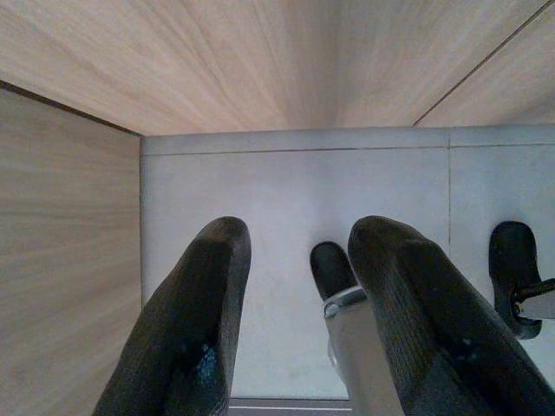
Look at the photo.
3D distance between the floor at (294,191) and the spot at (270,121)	152 mm
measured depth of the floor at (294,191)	662 mm
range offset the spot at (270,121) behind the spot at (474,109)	80 mm
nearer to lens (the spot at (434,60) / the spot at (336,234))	The spot at (434,60)
